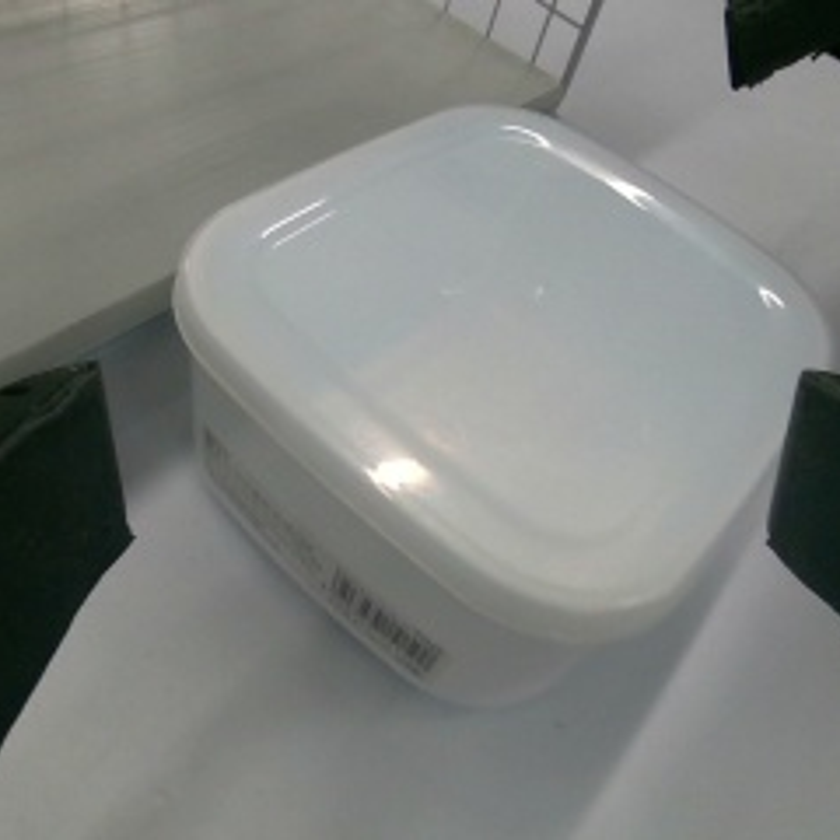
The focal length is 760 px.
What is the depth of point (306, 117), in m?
0.267
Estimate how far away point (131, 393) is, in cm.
19.9
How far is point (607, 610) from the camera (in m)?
0.116
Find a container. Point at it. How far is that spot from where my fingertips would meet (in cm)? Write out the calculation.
Where the fingertips would meet: pixel (463, 433), depth ≈ 11.2 cm
Container: pixel (495, 351), depth ≈ 14.4 cm
Forward = object depth − fingertip depth = 14.4 − 11.2 = 3.2 cm
Right of the fingertips ≈ 0.9 cm
Down from the fingertips ≈ -1.5 cm
Total distance = √(forward² + right² + down²) = √(3.2² + 0.9² + (-1.5)²) = 3.6 cm
